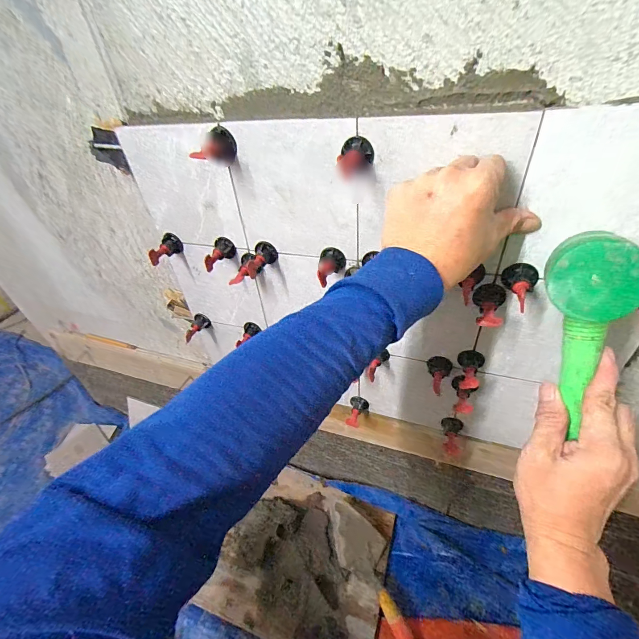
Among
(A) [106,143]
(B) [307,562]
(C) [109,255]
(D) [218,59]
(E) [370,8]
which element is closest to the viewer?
(E) [370,8]

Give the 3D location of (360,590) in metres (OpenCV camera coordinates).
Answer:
(0.085, 0.574, 0.715)

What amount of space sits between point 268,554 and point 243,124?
828 millimetres

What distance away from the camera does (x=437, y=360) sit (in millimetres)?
477

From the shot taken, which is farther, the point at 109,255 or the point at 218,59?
the point at 109,255

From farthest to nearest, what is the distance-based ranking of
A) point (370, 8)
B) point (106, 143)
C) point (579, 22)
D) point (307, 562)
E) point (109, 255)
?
point (307, 562)
point (109, 255)
point (106, 143)
point (370, 8)
point (579, 22)

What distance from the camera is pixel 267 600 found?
696mm

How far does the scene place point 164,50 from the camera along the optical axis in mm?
360

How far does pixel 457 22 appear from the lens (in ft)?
0.910

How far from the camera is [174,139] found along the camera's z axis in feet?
1.304

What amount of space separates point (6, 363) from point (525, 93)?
1935 mm

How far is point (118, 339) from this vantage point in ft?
2.644

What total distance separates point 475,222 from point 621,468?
0.215 metres

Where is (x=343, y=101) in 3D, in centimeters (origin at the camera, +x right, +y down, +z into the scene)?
(2.1, -20.8, 33.7)

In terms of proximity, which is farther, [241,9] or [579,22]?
[241,9]

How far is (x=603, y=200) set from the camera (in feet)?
0.995

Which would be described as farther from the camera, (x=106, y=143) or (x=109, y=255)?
(x=109, y=255)

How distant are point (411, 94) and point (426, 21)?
4.8cm

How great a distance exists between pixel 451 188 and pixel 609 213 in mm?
151

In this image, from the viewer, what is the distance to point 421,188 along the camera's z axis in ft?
0.928

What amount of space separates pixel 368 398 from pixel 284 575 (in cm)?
45.9

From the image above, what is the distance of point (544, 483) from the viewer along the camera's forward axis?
28.3 cm

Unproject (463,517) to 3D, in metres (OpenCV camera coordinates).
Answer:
(0.310, 0.430, 0.747)
